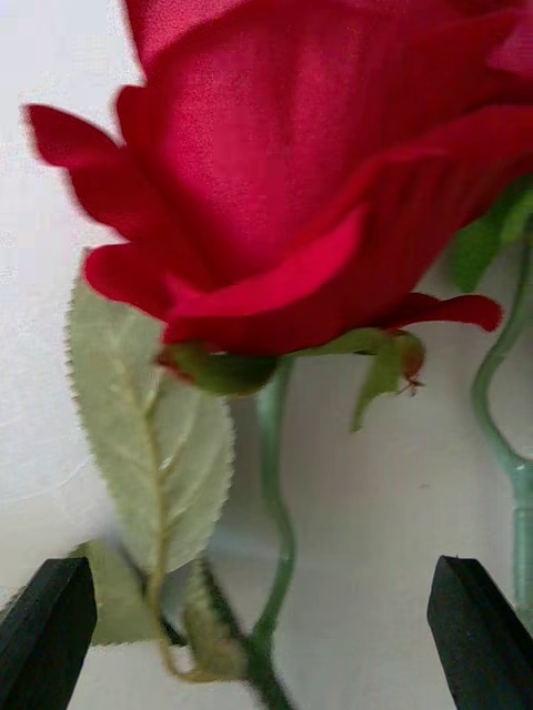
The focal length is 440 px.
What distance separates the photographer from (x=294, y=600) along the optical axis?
130 mm

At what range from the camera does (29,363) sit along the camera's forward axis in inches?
4.74

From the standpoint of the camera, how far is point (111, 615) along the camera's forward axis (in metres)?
0.110

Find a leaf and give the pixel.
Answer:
(150, 445)

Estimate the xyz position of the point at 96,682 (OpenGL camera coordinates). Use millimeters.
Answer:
(-48, -95, -124)

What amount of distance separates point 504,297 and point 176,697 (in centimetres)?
15.6

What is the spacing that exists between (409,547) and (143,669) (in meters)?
0.087

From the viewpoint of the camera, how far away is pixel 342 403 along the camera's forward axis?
0.130m

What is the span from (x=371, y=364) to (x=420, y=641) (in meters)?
0.089

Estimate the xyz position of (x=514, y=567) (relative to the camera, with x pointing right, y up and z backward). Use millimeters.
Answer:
(80, -68, -138)

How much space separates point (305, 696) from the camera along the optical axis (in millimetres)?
131

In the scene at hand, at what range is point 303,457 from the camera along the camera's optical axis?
129 millimetres

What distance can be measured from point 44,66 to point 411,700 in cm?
21.8

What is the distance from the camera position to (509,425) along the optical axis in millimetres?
137

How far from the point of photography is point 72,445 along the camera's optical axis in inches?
4.81
